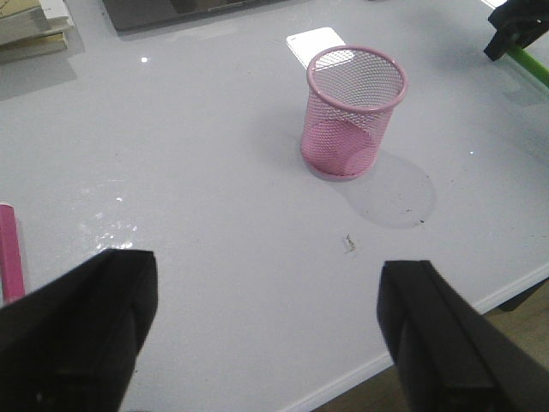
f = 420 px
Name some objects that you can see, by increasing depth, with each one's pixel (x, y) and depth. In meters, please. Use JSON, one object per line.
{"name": "pink marker", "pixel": [13, 288], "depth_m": 0.340}
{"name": "pink mesh pen holder", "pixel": [354, 91], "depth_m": 0.420}
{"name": "book", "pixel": [19, 19], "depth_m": 0.467}
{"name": "book", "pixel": [22, 49], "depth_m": 0.512}
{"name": "green stick", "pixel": [534, 67], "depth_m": 0.529}
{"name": "white card", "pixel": [306, 45], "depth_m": 0.564}

